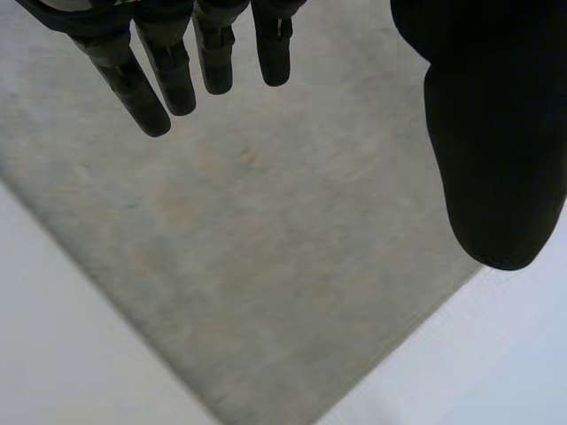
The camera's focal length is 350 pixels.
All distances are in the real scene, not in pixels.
Measured point to point, the spot at <319, 225> and the spot at <100, 334> are 0.396 m apart.
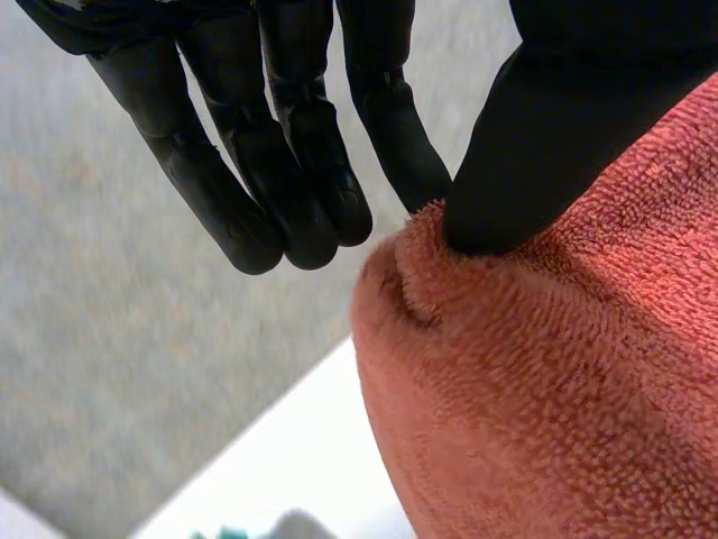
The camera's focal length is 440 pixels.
Measured point to point, the spot at <325, 484> and the spot at <103, 491> are 0.308 m apart.
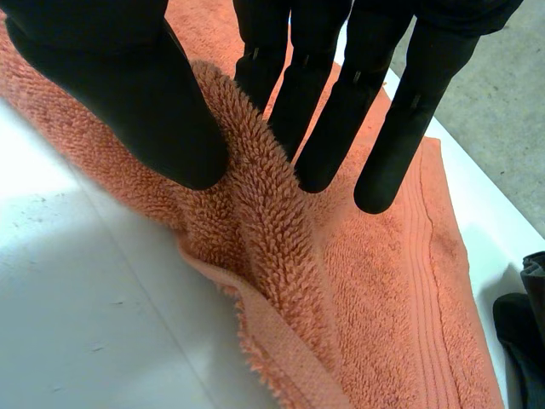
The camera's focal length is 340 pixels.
Measured point to point, the spot at <135, 236> and the spot at <62, 330> are 0.039 m apart.
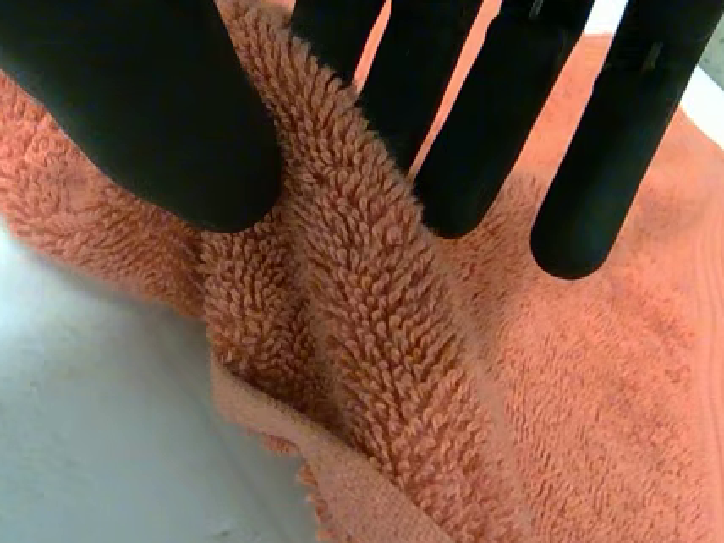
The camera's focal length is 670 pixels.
Measured point to point, the spot at <457, 149> and the spot at <126, 435> are 0.081 m apart.
